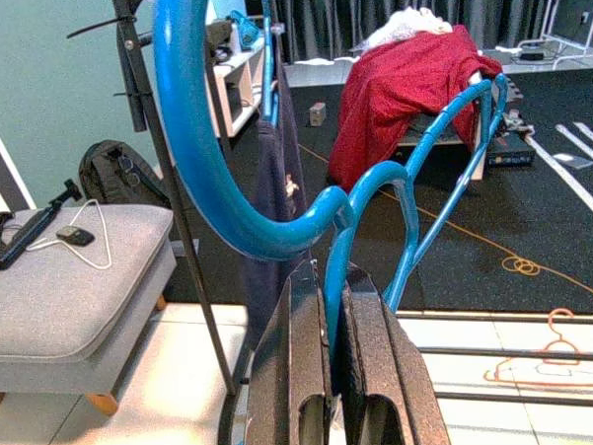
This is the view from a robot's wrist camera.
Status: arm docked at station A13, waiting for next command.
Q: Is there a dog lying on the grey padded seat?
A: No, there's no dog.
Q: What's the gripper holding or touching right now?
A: A bent blue tube, likely a hanger.
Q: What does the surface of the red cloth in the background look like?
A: It looks rumpled, with lots of folds and creases.
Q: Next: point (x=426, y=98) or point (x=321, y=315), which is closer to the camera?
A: That's point (x=321, y=315).
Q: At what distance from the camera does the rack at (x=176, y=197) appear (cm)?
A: Looks like 58.9 cm.
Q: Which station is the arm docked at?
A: Station A13.
